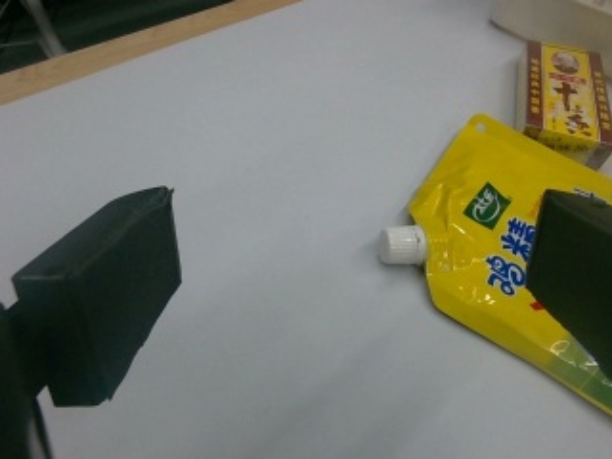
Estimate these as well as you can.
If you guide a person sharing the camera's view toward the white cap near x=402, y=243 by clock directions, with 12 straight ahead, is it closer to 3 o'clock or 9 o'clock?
3 o'clock
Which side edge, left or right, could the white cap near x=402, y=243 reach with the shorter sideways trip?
Right
